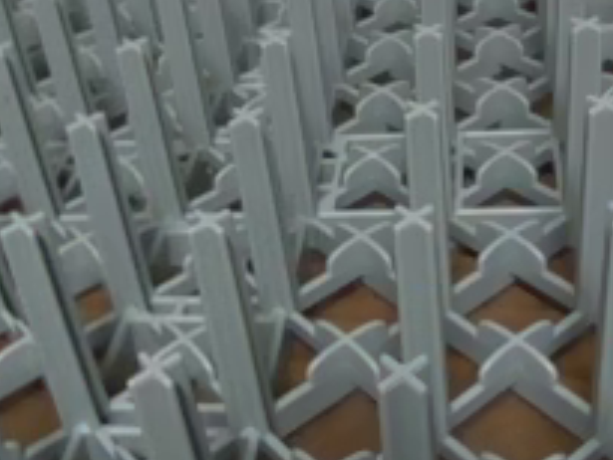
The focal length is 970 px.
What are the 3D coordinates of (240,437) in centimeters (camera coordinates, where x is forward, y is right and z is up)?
(29.7, -1.9, -6.2)

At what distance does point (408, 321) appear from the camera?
0.270m

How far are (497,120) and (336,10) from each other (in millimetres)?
125

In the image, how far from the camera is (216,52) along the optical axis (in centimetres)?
48.2

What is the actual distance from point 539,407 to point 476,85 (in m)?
0.197

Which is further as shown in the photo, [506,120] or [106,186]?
[506,120]

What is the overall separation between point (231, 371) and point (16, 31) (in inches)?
12.66

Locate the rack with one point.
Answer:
[387, 303]

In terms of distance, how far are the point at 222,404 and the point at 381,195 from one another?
138 mm

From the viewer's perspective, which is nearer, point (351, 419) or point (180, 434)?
point (180, 434)

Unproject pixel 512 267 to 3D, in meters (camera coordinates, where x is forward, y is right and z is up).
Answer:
(0.355, 0.075, -0.013)

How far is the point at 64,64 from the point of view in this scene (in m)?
0.470

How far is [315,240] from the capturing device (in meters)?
0.388

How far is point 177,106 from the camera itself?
0.439 metres

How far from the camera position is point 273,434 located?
0.304 meters

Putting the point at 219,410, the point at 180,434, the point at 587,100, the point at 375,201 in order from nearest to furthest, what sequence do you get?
the point at 180,434
the point at 219,410
the point at 587,100
the point at 375,201

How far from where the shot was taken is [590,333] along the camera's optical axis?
0.327 m

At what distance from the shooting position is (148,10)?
1.724 feet
